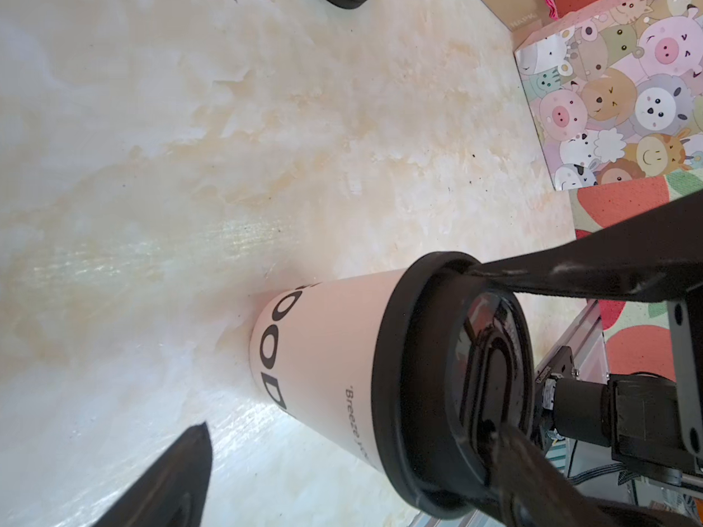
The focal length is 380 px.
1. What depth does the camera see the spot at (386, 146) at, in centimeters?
29.5cm
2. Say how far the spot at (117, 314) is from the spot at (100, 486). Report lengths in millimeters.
63mm
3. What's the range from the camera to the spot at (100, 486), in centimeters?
15.9cm
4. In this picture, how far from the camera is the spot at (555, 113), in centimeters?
51.0cm
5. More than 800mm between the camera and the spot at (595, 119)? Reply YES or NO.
NO
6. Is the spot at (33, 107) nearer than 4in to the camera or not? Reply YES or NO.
NO
